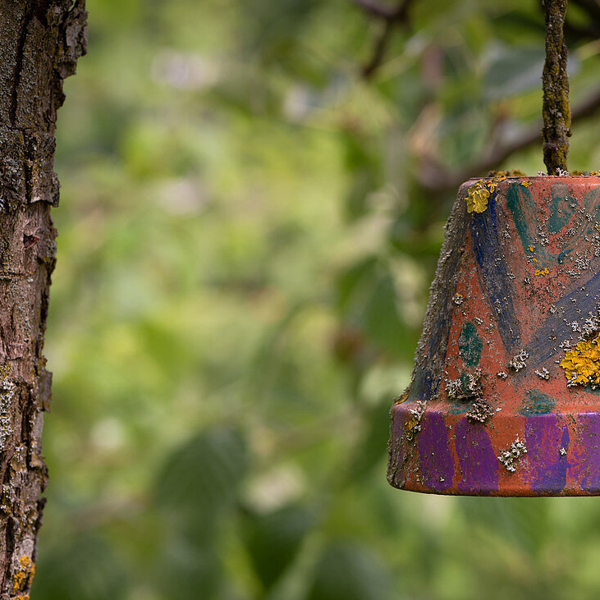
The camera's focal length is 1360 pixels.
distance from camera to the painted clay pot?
43.1 cm.

